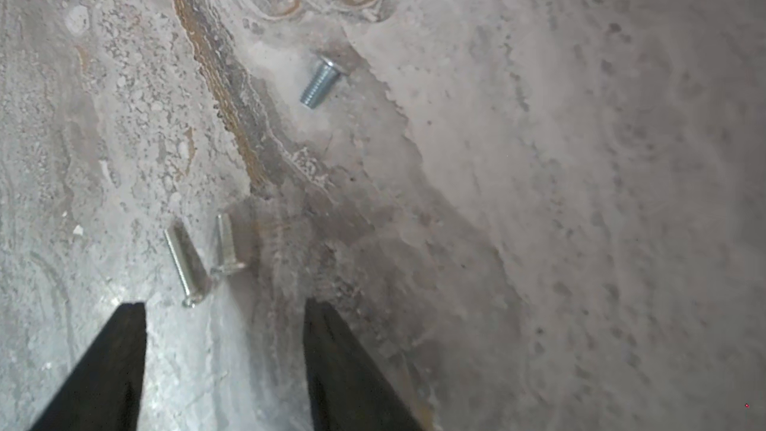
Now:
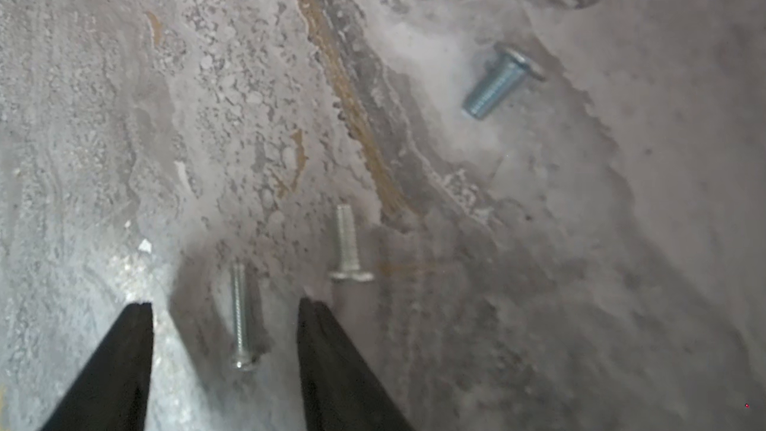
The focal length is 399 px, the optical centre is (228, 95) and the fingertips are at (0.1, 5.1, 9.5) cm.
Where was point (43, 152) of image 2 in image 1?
out of view
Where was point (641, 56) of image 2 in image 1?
[420, 53]
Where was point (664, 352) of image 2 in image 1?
[448, 270]
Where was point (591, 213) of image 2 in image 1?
[394, 171]
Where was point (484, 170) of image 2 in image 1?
[320, 146]
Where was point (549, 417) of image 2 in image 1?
[374, 330]
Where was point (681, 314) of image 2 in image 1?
[458, 240]
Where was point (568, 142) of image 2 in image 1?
[376, 120]
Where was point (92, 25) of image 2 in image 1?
[35, 59]
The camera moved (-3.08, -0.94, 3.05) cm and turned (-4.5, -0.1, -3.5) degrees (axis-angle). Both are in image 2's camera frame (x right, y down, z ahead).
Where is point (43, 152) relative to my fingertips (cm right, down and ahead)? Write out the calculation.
In image 1: out of view, so can't triangulate
Estimated depth ≈ 12.0 cm
Right of the camera = (x - centre x) × depth / focal length = (43 - 228) × 12.0 / 399 = -5.6 cm
Down from the camera = (y - centre y) × depth / focal length = (152 - 95) × 12.0 / 399 = 1.7 cm
From the fingertips = (right, down, depth) - fingertips = (-5.6, 1.7, 12.0) - (0.1, 5.1, 9.5) = (-5.7, -3.4, 2.5) cm
If I closed now, would that point be between the fingertips? no
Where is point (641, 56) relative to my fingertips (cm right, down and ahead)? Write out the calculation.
In image 1: (420, 53)
Lens distortion: small
Corrected for the turn = (420, 53) rotated by (4.5, 0.1, 3.5) degrees = (426, 33)
Disparity in x = 426 - 641 = -215 px
Pixels from centre = 426 - 228 = 198 px
Depth = (focal length × move right - pixels from centre × move ahead) / disparity = (399 × (-3.08) - 198 × 3.05) / (-215) = (-1228.92 - 603.9) / (-215) = -1832.82 / (-215) = 8.5 cm
Right of the camera = (x - centre x) × depth / focal length = (641 - 228) × 8.5 / 399 = 8.8 cm
Down from the camera = (y - centre y) × depth / focal length = (56 - 95) × 8.5 / 399 = -0.8 cm
From the fingertips = (right, down, depth) - fingertips = (8.8, -0.8, 8.5) - (0.1, 5.1, 9.5) = (8.7, -5.9, -1.0) cm
If I closed now, would that point be between the fingertips? no
